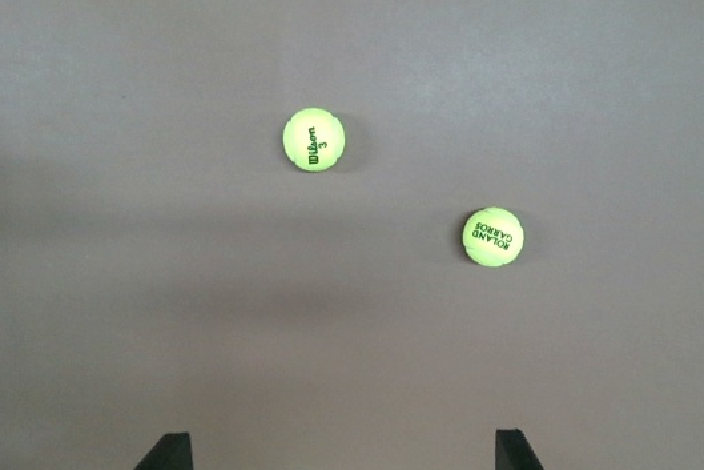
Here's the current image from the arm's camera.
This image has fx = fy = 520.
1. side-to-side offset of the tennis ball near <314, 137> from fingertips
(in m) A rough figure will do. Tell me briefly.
Estimate: 0.05 metres to the left.
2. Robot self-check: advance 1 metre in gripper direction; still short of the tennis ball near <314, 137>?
No
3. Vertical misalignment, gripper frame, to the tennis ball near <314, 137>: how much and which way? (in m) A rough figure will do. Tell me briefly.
0.14 metres up in the tool frame.
